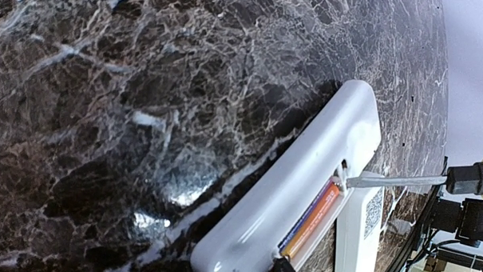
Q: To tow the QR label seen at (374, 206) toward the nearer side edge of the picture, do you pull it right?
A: yes
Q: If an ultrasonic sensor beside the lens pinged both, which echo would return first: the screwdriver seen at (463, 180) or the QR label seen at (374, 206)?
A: the screwdriver
